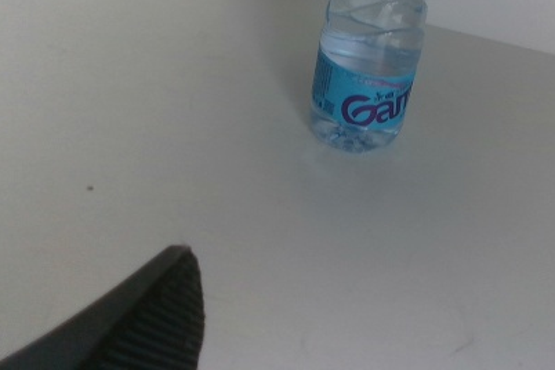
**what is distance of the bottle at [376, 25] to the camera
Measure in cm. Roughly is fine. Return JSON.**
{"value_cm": 37}

